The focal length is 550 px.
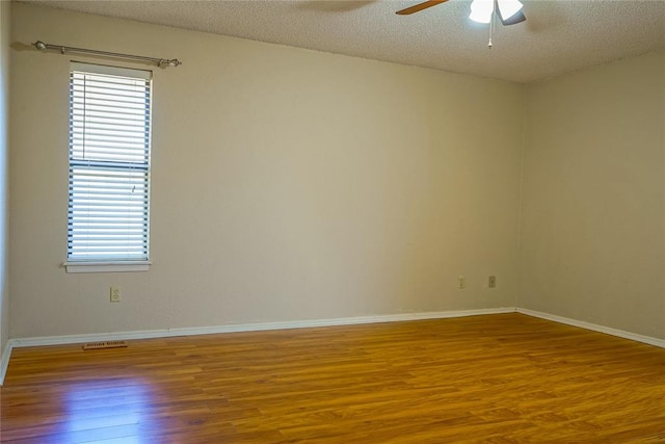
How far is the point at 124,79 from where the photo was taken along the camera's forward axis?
4211 mm

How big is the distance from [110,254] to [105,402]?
5.28 feet

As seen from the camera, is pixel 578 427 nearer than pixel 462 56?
Yes

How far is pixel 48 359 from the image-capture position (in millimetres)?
3631

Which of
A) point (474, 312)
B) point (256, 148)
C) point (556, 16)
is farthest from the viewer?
point (474, 312)

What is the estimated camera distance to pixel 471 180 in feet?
18.6

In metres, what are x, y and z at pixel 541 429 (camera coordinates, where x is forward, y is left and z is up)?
(2.64, -1.00, -1.00)

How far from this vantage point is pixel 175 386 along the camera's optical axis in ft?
10.3

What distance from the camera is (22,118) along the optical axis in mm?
3906

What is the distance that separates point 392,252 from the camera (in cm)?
525

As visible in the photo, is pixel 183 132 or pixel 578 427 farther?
pixel 183 132

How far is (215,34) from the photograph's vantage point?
446cm

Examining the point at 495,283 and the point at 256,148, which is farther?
the point at 495,283

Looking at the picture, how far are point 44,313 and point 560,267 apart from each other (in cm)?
459

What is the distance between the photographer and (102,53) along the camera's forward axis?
4086mm

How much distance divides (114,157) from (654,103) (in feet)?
14.4

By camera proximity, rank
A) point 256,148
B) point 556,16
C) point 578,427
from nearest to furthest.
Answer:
point 578,427 → point 556,16 → point 256,148

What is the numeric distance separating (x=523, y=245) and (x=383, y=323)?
1.88m

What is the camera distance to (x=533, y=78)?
18.5 ft

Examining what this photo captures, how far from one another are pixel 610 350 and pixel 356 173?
100 inches

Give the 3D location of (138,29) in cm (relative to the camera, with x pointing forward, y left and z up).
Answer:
(422, 148, 147)

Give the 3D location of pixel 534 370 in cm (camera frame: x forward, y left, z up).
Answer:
(368, -135, -99)

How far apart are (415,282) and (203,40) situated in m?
2.92
